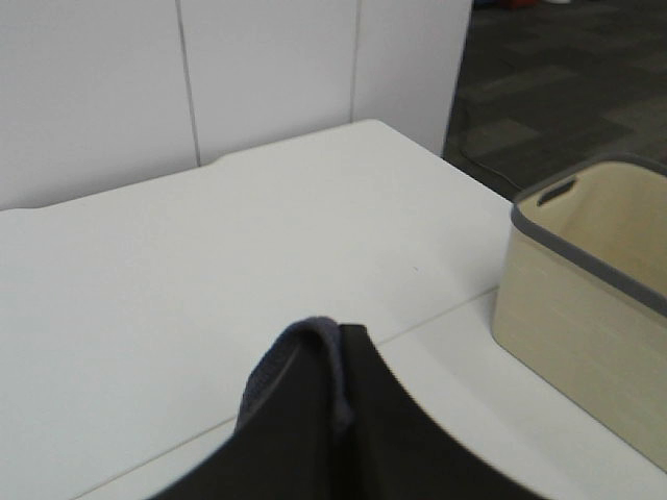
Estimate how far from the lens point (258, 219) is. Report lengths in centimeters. Somewhere near 92.0 cm.
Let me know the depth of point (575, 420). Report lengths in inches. The depth is 23.5 in.
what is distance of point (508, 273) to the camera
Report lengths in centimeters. It's about 61.8 cm away.
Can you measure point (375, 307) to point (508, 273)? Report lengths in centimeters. Straight line: 20.2 cm.
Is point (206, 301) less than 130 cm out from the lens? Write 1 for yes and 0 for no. 1
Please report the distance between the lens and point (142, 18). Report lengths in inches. Somewhere near 35.4 in.
